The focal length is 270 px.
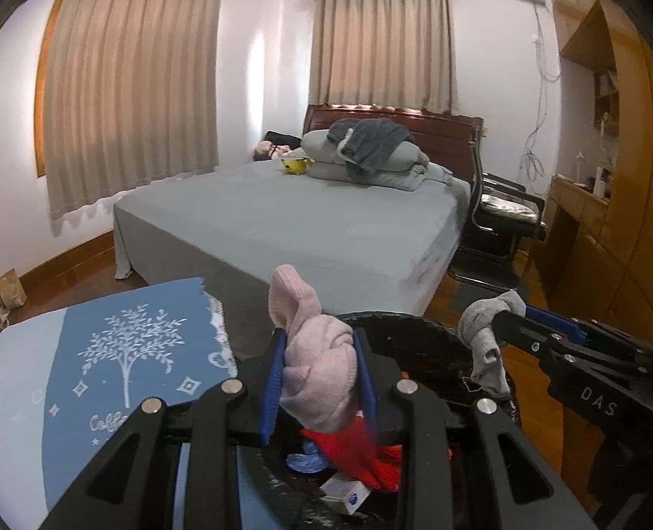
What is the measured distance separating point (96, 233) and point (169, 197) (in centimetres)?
107.9

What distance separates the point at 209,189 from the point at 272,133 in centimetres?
186.4

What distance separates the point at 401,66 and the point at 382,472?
106.96 inches

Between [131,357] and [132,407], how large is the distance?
0.09m

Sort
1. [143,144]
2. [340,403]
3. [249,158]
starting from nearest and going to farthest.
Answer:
[340,403] → [143,144] → [249,158]

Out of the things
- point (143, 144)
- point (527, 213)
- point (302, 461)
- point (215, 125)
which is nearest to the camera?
point (302, 461)

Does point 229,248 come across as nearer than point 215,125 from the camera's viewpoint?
Yes

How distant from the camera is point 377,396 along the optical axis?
7.1cm

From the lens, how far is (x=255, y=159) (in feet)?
9.35

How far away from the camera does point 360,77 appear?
7.013 ft

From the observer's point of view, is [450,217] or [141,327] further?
[450,217]

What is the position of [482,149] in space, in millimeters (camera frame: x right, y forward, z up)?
(1362, 1907, 1018)

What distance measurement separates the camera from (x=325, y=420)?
0.287ft

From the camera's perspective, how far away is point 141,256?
1189 mm

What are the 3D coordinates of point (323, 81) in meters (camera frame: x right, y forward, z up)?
(-0.021, 2.334, 1.912)

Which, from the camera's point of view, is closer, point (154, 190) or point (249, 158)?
point (154, 190)

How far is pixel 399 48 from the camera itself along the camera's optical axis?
71.23 inches

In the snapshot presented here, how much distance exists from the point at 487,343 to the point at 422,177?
1.75m

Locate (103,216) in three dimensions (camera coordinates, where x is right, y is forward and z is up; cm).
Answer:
(-177.4, 157.7, 40.1)

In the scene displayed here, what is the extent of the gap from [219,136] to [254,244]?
2209 millimetres

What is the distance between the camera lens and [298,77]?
256.0 cm

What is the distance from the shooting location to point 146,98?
4.884 ft

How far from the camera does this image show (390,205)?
1.16 metres
